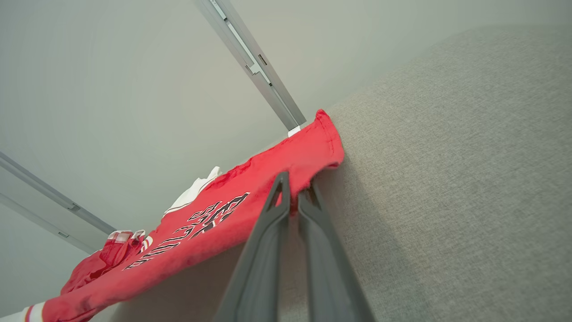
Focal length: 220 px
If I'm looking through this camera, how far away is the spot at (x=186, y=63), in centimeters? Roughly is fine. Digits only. 65
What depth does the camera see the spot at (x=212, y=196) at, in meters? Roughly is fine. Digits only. 0.40
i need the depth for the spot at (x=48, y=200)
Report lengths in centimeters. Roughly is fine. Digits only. 88
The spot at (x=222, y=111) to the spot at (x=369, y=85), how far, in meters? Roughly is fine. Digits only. 0.49
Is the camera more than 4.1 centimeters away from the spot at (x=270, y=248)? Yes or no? Yes.
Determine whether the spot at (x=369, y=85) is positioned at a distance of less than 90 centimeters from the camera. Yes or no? Yes.
